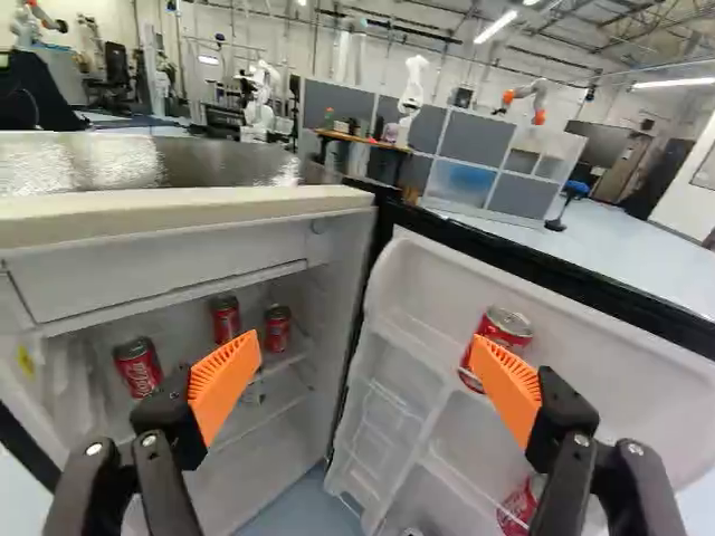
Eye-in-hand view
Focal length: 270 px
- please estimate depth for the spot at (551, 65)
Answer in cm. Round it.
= 660
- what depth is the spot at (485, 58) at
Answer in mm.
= 6616
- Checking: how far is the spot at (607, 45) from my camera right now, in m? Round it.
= 6.08
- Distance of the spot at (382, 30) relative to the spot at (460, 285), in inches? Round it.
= 341
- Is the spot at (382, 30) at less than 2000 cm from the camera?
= yes
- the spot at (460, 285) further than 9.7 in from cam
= yes
